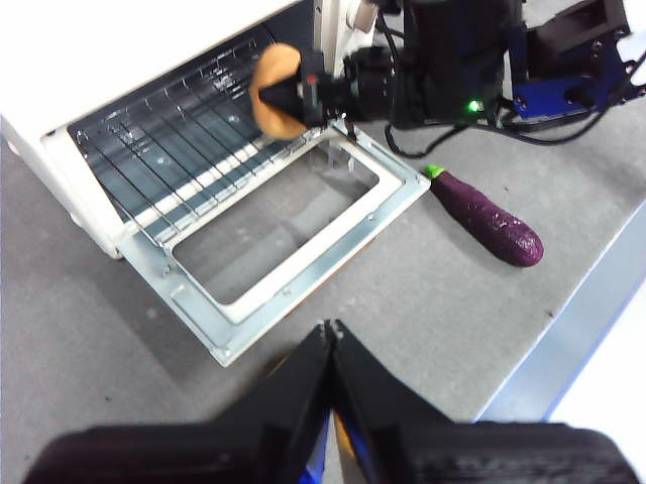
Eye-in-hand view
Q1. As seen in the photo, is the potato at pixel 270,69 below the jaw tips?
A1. No.

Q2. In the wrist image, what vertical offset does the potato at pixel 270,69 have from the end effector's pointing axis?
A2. 73 mm up.

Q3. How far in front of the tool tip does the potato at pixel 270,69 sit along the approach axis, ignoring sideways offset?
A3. 353 mm.

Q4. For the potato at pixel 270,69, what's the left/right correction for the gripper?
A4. 57 mm left.

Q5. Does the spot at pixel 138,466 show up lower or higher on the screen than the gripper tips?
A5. Lower.

